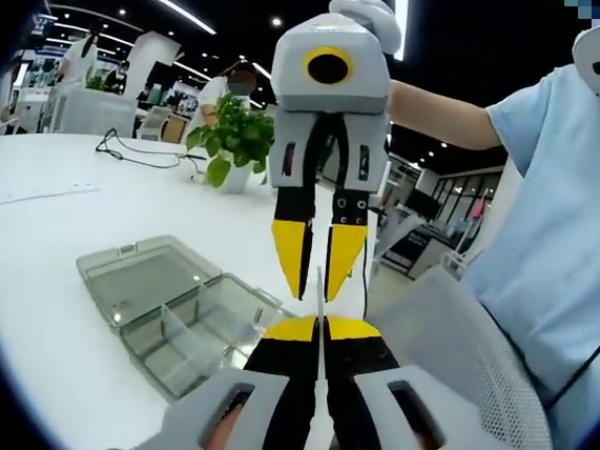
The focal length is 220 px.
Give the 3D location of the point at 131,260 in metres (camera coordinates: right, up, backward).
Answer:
(-0.209, -0.045, -0.214)

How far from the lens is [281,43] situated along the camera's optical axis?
90 millimetres

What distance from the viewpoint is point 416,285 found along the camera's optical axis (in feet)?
1.038

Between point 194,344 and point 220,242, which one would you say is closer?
point 194,344

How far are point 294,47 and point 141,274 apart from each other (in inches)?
10.26

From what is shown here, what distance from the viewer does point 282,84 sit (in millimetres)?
116

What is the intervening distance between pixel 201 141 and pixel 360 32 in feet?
1.989

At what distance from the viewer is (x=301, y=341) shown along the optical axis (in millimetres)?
82

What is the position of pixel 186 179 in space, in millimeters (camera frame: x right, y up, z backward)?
(-365, 142, -633)

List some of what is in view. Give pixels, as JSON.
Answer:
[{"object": "open plastic box", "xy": [167, 302]}, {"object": "thin clear divider", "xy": [321, 298]}]

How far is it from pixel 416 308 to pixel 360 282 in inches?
8.22

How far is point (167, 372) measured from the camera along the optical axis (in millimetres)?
140

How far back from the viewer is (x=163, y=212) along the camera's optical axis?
394mm

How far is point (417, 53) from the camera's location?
1.946 metres

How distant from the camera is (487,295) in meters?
0.187

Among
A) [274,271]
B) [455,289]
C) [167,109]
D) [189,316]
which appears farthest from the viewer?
[167,109]

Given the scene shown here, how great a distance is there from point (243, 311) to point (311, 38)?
0.274 meters

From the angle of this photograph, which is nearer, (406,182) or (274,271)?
(274,271)
